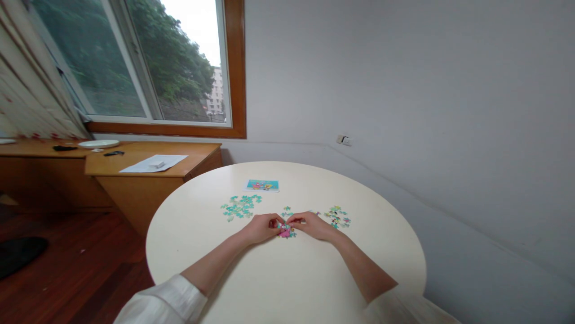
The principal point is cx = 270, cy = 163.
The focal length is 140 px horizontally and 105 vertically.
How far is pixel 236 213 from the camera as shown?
434 millimetres

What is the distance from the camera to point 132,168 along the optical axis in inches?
29.19

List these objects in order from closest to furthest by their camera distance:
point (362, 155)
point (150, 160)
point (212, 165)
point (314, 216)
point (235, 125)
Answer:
point (314, 216) < point (150, 160) < point (362, 155) < point (212, 165) < point (235, 125)

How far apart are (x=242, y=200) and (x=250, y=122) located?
109.6 centimetres

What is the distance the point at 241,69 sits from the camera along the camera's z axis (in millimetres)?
1130

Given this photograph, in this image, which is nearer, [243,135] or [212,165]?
[212,165]

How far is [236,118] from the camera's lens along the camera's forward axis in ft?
4.42

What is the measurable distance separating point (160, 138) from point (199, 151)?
61.3 centimetres

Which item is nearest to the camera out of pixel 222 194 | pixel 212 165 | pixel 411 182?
pixel 222 194

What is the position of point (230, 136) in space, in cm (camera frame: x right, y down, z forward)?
(-39.9, -35.7, 143.7)

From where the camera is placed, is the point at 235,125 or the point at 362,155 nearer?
the point at 362,155

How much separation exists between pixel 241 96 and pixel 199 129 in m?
0.57

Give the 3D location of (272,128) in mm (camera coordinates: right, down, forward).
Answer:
(15, -444, 1391)

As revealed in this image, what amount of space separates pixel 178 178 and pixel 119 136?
126.9cm

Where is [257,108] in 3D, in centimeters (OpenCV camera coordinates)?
(-11.9, -65.4, 127.8)

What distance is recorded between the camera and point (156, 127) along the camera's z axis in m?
1.36

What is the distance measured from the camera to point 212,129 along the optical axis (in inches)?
55.15

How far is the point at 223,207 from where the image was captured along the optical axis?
0.46m

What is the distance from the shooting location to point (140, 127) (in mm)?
1349

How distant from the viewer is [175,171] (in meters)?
0.75

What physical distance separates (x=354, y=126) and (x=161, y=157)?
4.610 ft

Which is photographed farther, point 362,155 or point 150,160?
point 362,155

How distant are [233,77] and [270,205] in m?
1.34
